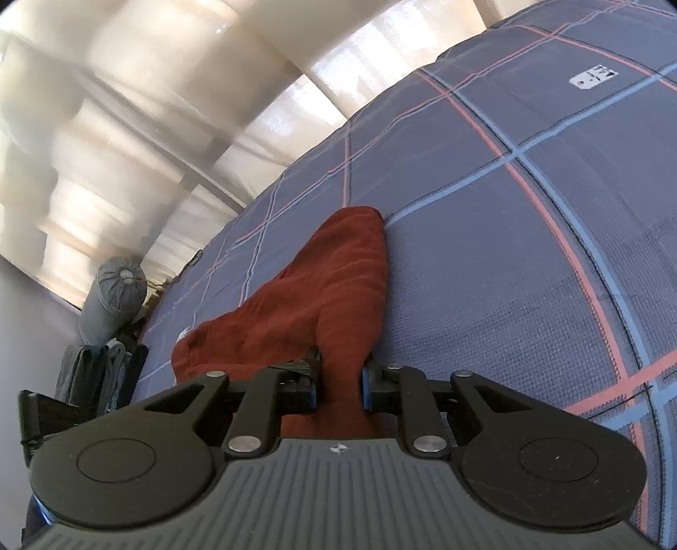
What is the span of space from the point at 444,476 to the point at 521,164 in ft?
0.63

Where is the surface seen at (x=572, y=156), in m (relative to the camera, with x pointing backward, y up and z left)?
(-0.142, 0.074, -0.141)

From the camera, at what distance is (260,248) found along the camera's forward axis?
0.39m

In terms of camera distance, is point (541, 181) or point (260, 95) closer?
point (541, 181)

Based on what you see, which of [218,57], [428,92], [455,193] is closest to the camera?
[455,193]

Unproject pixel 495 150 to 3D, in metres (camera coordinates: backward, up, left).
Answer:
(-0.192, 0.091, -0.110)

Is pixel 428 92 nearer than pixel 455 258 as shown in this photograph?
No

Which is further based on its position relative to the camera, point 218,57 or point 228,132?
point 228,132

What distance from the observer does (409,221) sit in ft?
0.71

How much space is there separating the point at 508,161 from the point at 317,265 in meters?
0.15

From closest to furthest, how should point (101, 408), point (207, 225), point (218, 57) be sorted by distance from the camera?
point (218, 57) < point (101, 408) < point (207, 225)

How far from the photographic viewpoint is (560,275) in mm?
121

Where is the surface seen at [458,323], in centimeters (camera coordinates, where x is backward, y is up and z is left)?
(-14.9, -2.3, -5.9)

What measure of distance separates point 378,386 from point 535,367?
0.239 feet

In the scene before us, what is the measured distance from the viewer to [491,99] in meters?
0.23

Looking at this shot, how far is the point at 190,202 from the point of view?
2.112 feet

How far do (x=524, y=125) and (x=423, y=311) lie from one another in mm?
159

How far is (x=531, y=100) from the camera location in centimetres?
18.9

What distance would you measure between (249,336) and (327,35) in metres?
0.47

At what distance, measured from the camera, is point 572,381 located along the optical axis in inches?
3.70

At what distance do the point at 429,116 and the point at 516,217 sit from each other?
186 millimetres

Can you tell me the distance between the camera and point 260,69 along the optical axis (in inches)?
17.20

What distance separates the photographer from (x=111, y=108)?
441 millimetres
